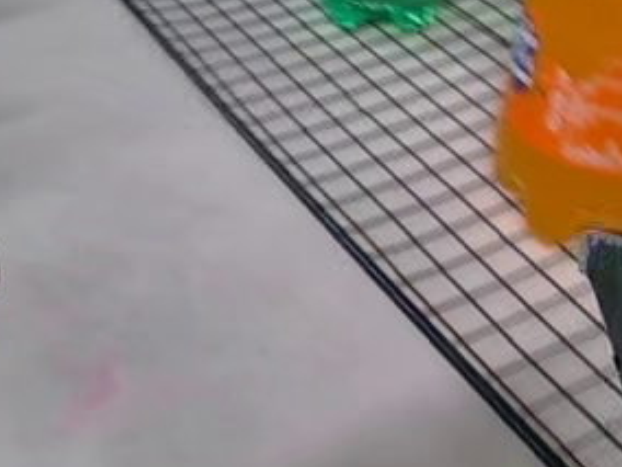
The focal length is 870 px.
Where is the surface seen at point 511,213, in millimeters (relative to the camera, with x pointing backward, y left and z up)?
(-264, -59, 6)

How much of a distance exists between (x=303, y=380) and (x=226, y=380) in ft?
0.063

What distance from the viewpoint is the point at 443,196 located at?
0.880 ft

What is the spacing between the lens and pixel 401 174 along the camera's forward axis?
0.274 meters

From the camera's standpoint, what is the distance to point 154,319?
228 millimetres

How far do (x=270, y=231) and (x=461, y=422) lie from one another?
0.262ft

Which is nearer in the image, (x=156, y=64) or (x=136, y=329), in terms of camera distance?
(x=136, y=329)

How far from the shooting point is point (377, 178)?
272 millimetres

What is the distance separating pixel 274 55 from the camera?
321 mm

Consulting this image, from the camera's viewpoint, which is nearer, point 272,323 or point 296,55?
point 272,323

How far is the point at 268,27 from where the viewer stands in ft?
1.100

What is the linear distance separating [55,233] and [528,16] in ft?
0.474

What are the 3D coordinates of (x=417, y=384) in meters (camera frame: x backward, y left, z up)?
(-0.217, -0.026, -0.038)

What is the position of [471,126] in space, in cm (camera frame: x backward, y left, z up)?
(-29.5, -5.3, 3.6)

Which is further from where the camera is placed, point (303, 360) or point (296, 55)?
point (296, 55)

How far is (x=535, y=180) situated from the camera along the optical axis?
0.250 meters

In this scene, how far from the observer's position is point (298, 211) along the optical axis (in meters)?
0.262

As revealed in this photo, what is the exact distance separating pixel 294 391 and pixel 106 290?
0.062 meters

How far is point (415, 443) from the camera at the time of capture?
0.203 m

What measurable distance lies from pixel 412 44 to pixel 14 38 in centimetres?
15.4

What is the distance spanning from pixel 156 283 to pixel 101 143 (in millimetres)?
68
